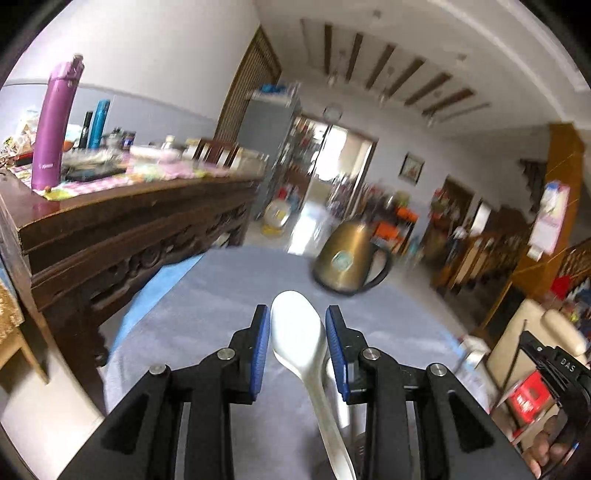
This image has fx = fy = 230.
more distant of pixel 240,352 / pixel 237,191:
pixel 237,191
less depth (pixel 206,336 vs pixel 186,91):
pixel 206,336
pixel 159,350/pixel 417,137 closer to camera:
pixel 159,350
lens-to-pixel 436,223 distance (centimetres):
432.5
